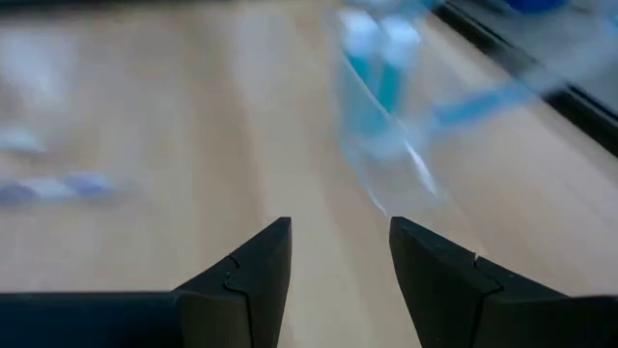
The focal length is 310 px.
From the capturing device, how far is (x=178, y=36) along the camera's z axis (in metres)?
0.409

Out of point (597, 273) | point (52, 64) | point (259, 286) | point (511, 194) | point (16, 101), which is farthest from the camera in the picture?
point (52, 64)

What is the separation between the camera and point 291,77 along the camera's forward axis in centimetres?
34.2

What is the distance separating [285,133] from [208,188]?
0.278ft

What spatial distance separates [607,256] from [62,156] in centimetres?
41.9

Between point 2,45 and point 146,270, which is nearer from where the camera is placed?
point 146,270

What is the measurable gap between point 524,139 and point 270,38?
31.1 centimetres

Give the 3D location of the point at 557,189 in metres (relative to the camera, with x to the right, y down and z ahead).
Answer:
(0.191, 0.011, 0.238)

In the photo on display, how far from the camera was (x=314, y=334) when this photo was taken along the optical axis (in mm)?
173

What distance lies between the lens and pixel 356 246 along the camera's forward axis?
0.686 ft

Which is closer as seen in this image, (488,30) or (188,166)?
(188,166)

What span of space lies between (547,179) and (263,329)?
0.876 ft

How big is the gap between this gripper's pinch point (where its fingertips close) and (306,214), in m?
0.118

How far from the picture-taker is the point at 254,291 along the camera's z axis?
0.061 meters

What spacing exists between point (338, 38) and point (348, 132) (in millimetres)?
184

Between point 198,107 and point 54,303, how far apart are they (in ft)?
0.977

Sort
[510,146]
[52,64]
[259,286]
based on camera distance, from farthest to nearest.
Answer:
[52,64] > [510,146] > [259,286]

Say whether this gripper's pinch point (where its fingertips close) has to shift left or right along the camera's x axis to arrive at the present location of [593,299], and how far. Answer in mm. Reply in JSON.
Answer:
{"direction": "right", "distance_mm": 24}

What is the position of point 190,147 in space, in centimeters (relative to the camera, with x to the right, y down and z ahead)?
(-10.5, -2.5, 27.2)

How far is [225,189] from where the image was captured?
0.241m

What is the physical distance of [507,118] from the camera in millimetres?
294

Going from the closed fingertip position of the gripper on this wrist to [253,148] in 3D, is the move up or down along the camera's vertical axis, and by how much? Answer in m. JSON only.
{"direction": "up", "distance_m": 0.042}

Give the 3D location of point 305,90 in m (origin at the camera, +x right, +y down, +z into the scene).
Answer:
(-0.005, -0.090, 0.327)

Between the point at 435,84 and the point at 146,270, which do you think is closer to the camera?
the point at 146,270

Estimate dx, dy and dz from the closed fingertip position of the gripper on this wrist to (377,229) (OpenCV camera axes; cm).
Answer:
(3.6, 1.9, 10.8)

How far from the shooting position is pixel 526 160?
0.258 meters

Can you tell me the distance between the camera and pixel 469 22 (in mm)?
393
